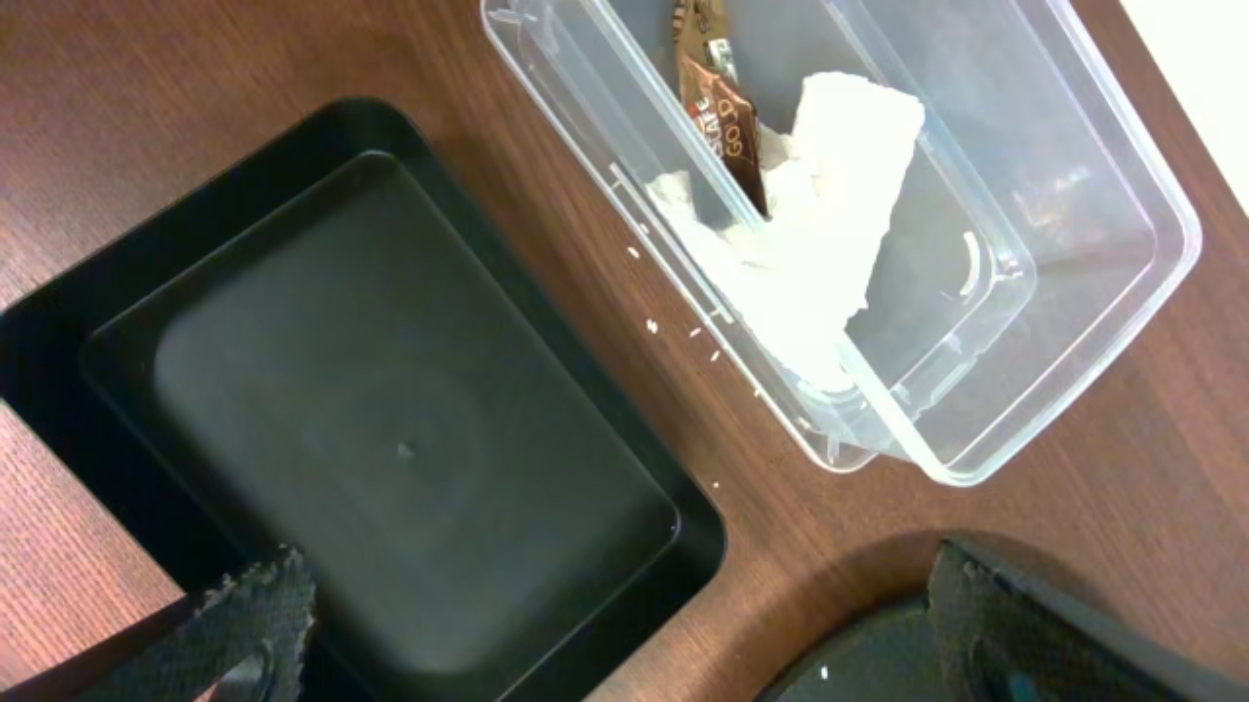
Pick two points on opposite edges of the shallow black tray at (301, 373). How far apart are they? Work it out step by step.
Real size ≈ 19.4 cm
Opposite edges: (186, 588), (548, 304)
Size in pixels = √((548 - 186)² + (588 - 304)²) = 460 px
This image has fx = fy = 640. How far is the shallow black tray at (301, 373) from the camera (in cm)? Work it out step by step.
Depth = focal length · real size / size in pixels = 640 · 19.4 / 460 = 27.0 cm
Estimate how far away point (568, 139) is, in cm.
32.9
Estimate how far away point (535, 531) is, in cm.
32.0
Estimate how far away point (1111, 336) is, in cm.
27.9
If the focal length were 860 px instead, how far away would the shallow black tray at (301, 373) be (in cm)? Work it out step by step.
Depth = focal length · real size / size in pixels = 860 · 19.4 / 460 = 36.3 cm
